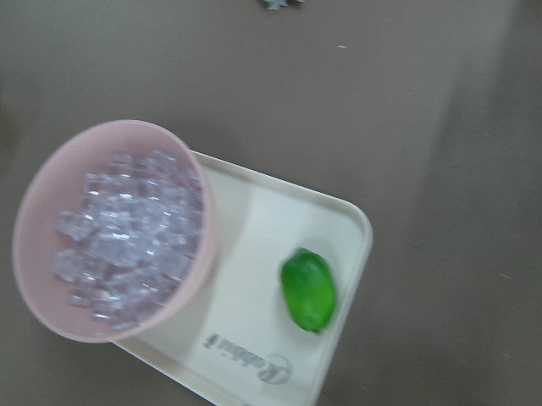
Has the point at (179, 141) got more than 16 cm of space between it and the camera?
Yep
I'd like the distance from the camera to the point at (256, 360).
Estimated at 36.9 cm.
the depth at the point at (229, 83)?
I'd say 47.2 cm.
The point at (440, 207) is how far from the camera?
Looks like 36.3 cm.
